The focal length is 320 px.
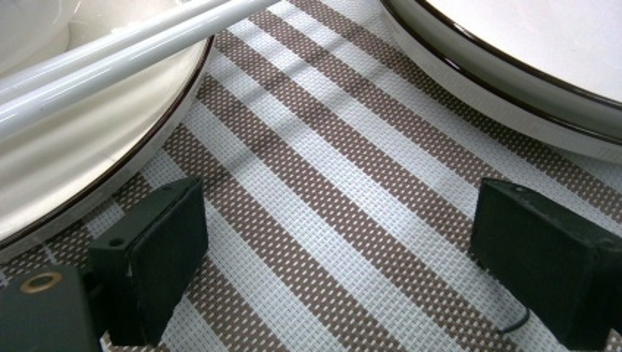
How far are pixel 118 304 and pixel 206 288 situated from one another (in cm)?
3.9

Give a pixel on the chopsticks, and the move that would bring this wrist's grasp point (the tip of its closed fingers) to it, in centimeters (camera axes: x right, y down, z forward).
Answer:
(110,44), offset (-6.5, -4.4, -2.6)

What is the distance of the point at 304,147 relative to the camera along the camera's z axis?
115 mm

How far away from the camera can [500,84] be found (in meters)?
0.09

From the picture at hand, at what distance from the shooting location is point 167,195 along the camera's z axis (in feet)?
0.24

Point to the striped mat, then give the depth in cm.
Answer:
(330, 184), 10.9 cm

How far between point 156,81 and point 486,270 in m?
0.13

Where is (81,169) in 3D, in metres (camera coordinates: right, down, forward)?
(-0.073, -0.002, 0.101)

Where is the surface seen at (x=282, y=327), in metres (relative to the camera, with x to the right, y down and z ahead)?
(-0.008, 0.042, 0.088)

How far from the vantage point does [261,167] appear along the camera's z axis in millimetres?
111

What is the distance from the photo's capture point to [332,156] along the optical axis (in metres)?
0.11

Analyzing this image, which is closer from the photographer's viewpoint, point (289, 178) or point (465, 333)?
point (465, 333)

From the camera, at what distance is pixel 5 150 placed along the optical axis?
0.10m

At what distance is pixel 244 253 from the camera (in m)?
0.10

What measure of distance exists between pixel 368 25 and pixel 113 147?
0.12 metres

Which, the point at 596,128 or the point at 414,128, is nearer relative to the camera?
the point at 596,128

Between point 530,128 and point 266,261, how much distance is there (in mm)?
86

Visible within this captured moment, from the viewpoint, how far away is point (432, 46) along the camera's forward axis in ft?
0.30
